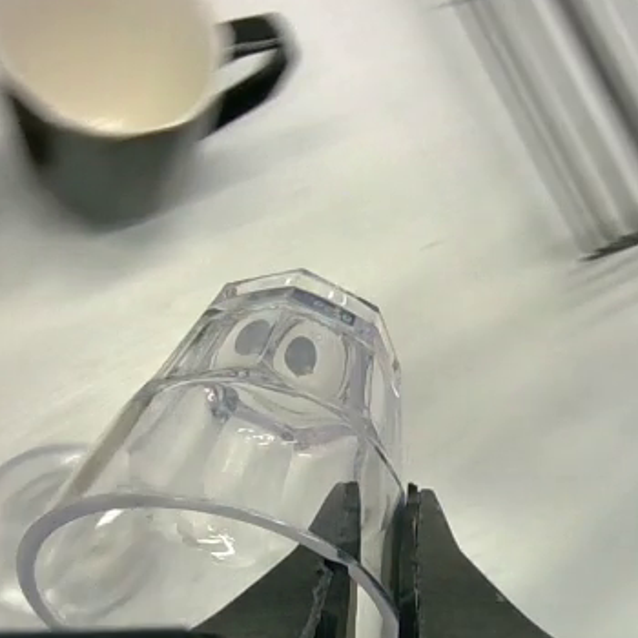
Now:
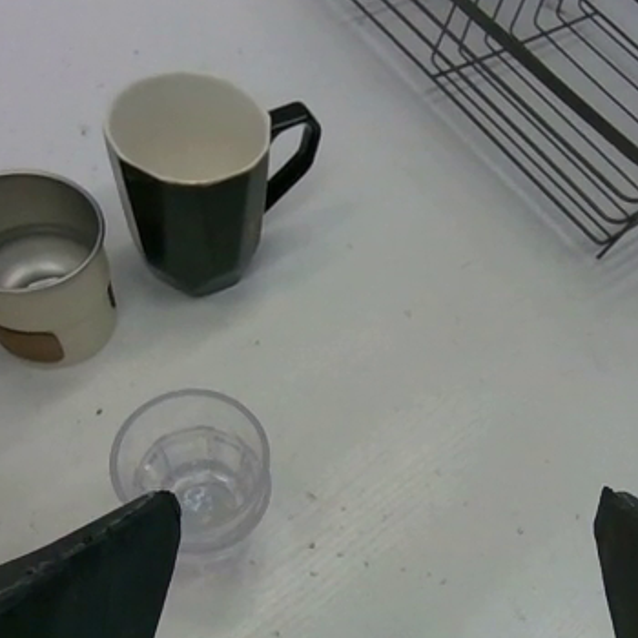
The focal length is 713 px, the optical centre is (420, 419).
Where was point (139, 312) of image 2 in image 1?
[17, 234]
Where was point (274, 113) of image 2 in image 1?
[234, 27]
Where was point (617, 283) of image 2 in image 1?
[599, 296]
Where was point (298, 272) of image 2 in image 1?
[234, 215]
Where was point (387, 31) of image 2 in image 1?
out of view
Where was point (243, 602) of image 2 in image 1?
hidden
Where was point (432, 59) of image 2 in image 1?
out of view
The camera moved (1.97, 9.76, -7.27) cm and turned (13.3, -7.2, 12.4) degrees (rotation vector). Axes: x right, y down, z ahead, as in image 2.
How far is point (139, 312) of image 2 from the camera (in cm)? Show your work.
In image 1: (17, 234)
Lens distortion: small
Corrected for the turn = (17, 234) rotated by (-13.3, 7.2, -12.4) degrees = (123, 482)
Parallax in y = 482 - 312 = 170 px
Pixels from centre = 482 - 419 = 63 px
Depth = (focal length * move down - pixels from centre * move ahead) / parallax = (713 * 9.76 - 63 * (-7.27)) / 170 = (6958.88 - (-458.01)) / 170 = 7416.89 / 170 = 43.6 cm
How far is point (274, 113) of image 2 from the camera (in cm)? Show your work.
In image 1: (234, 27)
Lens distortion: small
Corrected for the turn = (234, 27) rotated by (-13.3, 7.2, -12.4) degrees = (285, 261)
Parallax in y = 261 - 113 = 148 px
Pixels from centre = 261 - 419 = -158 px
Depth = (focal length * move down - pixels from centre * move ahead) / parallax = (713 * 9.76 - (-158) * (-7.27)) / 148 = (6958.88 - 1148.66) / 148 = 5810.22 / 148 = 39.3 cm
